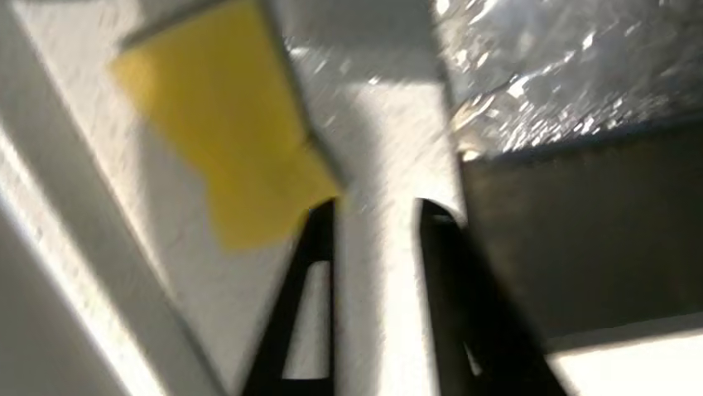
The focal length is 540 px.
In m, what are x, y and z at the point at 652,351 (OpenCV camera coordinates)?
(0.171, 0.088, 0.304)

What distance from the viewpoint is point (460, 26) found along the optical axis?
0.448 meters

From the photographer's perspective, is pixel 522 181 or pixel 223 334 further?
pixel 522 181

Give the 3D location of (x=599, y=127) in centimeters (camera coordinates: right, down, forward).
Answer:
(20.7, -5.9, 45.9)

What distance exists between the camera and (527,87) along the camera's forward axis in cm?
46.0

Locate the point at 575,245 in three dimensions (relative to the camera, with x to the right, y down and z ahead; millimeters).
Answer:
(151, 32, 365)

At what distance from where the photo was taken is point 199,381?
27.9 centimetres

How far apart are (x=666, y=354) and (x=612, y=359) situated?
3.1cm

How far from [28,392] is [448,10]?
38.8 centimetres

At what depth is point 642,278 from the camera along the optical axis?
1.072ft

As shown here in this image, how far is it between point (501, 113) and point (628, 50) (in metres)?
0.108

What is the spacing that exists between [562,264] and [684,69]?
0.713 ft

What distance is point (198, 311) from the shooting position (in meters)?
0.272

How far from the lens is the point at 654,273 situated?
1.077ft

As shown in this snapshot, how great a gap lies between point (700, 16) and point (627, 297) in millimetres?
256

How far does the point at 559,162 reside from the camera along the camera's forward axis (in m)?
0.449

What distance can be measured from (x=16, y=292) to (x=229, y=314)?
3.93 inches

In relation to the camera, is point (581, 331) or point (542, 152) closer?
point (581, 331)

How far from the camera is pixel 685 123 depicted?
1.490 ft

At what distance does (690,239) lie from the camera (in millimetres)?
346

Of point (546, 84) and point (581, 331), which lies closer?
point (581, 331)
